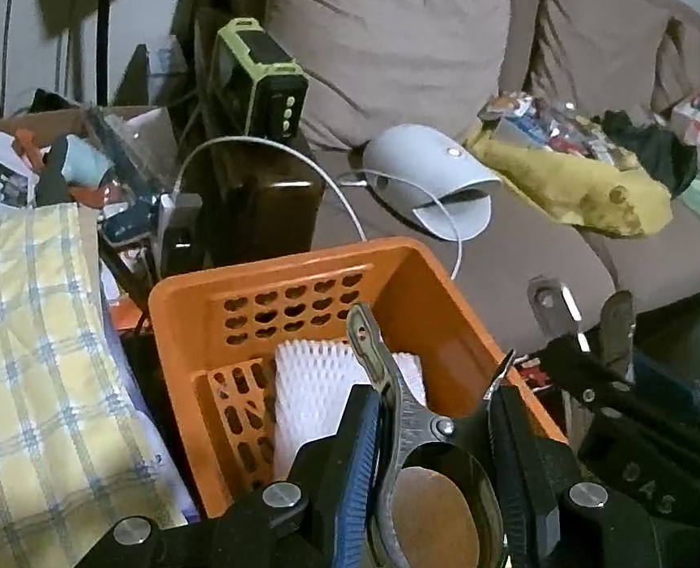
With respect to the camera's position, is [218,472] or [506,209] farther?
[506,209]

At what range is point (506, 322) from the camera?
677mm

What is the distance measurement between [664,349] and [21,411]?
1581mm

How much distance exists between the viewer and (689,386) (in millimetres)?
181

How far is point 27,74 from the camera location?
86.0cm

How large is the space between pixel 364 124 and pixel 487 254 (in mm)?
309

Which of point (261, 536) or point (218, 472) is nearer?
point (261, 536)

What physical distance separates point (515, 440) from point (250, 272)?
12.31 inches

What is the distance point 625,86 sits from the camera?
1144mm

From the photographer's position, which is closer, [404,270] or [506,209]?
[404,270]

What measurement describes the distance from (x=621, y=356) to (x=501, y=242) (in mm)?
572

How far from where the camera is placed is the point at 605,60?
108.7 cm

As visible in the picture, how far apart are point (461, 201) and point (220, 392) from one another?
515 mm

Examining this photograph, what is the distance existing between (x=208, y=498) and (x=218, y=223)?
1.087 feet

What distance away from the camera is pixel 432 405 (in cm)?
42.6

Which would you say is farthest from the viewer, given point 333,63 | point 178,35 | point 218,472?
point 178,35

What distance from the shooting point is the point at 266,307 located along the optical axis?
0.407 meters

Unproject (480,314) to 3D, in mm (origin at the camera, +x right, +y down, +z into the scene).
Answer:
(176, 42, 661)

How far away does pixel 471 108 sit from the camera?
0.932 meters

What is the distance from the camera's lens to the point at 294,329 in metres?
0.442

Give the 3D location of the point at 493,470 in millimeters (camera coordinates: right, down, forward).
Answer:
(31, 42, 102)

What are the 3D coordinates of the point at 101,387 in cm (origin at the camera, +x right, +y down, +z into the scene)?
(-14.4, 5.9, 25.7)

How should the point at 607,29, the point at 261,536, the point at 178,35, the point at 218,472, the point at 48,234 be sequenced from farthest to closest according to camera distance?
the point at 607,29 > the point at 178,35 > the point at 48,234 > the point at 218,472 > the point at 261,536
